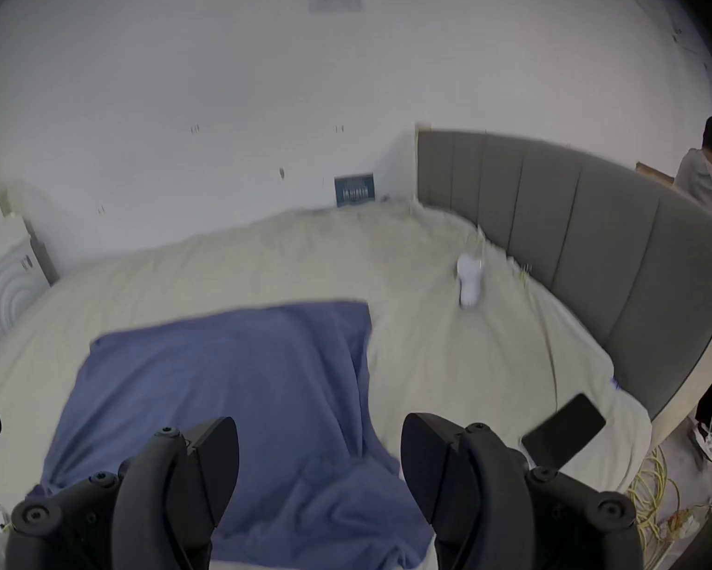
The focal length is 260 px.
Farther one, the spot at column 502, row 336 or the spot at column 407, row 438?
The spot at column 502, row 336
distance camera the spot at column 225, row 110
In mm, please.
863mm
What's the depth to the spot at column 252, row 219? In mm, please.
1135mm
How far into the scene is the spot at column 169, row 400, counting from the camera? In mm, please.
326mm
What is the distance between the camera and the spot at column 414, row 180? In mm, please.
1198mm
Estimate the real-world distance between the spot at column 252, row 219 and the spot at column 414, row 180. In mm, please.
785mm
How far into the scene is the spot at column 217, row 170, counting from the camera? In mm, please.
986mm
